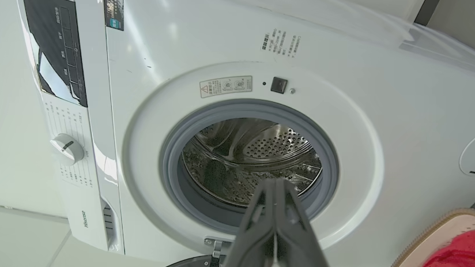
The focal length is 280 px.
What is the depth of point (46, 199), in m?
1.350
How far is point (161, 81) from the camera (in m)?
0.407
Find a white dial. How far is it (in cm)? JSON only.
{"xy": [67, 147], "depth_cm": 48.8}
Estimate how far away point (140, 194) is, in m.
0.562
